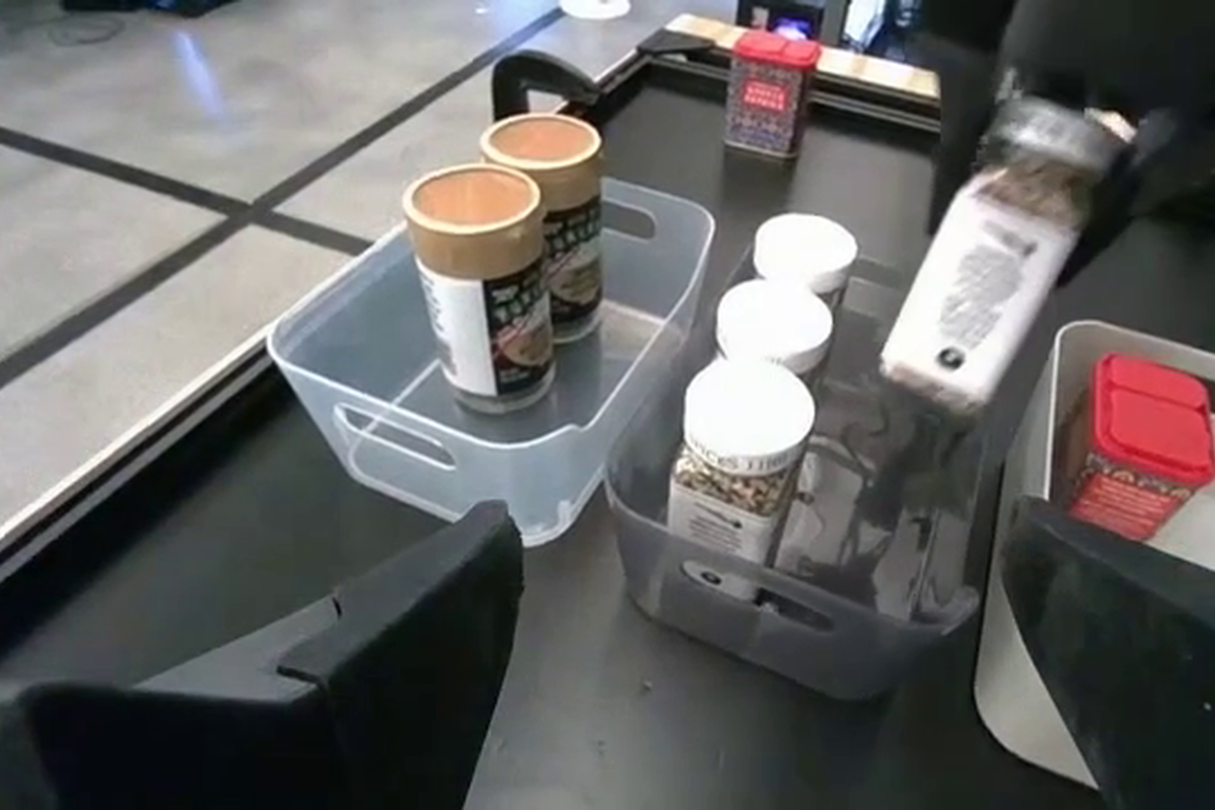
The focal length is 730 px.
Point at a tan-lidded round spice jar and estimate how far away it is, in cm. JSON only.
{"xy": [471, 203], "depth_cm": 32.7}
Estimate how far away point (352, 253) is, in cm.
177.7
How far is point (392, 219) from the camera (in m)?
1.895
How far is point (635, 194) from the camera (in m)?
0.400
